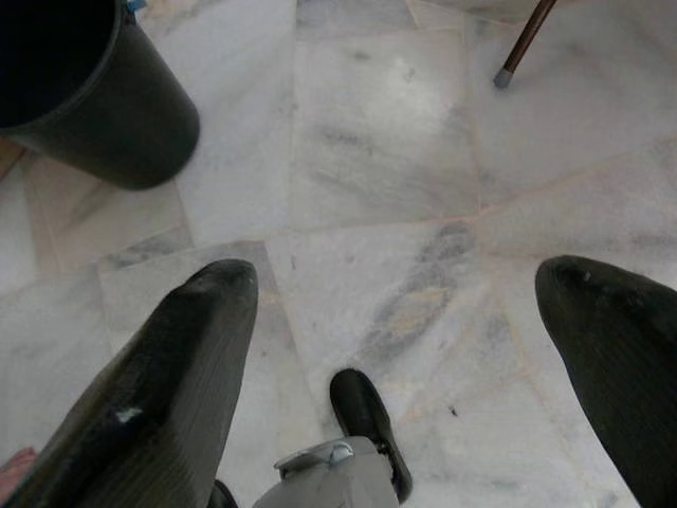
Comparing how far the surface at x=417, y=124 and the surface at x=60, y=219 are from the camera, the farther is the surface at x=60, y=219.
Between the surface at x=358, y=318 and the surface at x=200, y=348, the nearer to the camera turns out to be the surface at x=200, y=348.
The range from the camera to the surface at x=459, y=277 is 67.7 centimeters.
The scene depth at the surface at x=432, y=234 is 70.2 centimeters.
The surface at x=371, y=370 sits 66.6 centimeters from the camera.
A straight line from the surface at x=358, y=318 to the surface at x=371, y=370 would be 8.4 centimeters long.
